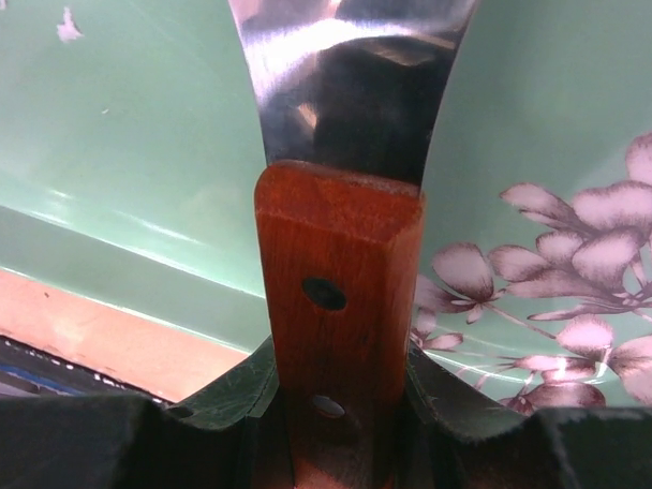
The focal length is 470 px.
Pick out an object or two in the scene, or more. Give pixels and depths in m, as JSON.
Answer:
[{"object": "steel-bladed scraper", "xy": [359, 75], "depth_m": 0.065}]

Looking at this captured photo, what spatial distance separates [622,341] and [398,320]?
0.259ft

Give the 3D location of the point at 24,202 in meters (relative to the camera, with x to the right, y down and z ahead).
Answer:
(-0.090, -0.013, 0.144)

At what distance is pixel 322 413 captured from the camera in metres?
0.09

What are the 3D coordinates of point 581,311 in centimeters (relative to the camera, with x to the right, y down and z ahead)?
(6.4, 1.7, 11.2)

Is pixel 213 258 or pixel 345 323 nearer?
pixel 345 323

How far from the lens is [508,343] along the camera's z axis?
0.444 ft

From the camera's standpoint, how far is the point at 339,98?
67 mm

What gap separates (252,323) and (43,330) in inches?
6.61

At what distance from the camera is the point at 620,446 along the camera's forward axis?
31 millimetres

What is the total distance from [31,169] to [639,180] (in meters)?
0.14

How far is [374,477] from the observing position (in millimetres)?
100

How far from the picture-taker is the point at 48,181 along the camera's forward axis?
130mm

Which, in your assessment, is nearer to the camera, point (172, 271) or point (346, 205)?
point (346, 205)

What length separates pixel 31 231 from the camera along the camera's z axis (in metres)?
0.15

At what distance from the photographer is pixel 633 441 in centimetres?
3.1

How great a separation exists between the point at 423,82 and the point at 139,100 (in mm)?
62
